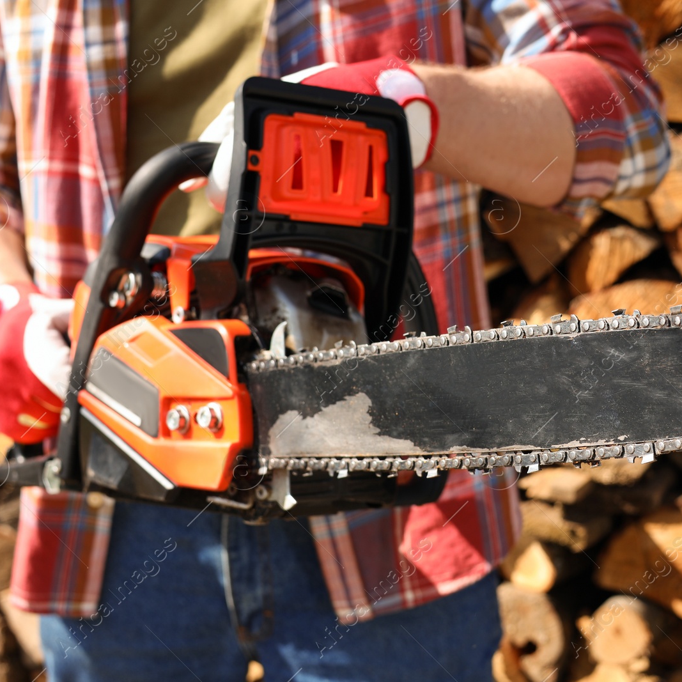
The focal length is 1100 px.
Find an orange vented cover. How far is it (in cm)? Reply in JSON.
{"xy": [323, 170], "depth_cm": 80.8}
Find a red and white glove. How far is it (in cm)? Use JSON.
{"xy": [344, 80], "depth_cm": 86.8}
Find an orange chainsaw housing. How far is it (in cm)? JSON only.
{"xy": [182, 372], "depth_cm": 81.6}
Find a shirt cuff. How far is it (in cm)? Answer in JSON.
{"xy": [589, 123], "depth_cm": 101.7}
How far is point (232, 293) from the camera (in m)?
0.832
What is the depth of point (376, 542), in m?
1.177
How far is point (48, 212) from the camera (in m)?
1.201
